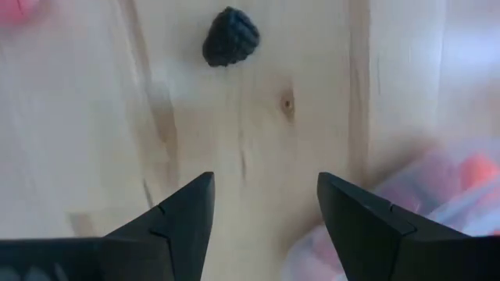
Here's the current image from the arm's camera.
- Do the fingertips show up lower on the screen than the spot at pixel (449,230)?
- no
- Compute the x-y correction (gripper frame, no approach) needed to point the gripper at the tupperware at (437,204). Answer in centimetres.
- 11.1cm to the right; 4.0cm down
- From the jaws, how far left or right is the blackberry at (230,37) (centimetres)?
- 1.8cm to the left
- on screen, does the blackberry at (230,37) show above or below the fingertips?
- above
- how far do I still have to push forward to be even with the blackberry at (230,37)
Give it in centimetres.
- 2.4cm
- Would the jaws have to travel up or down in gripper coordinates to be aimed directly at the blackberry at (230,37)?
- up
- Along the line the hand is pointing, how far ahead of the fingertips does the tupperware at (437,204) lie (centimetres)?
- 4.2cm
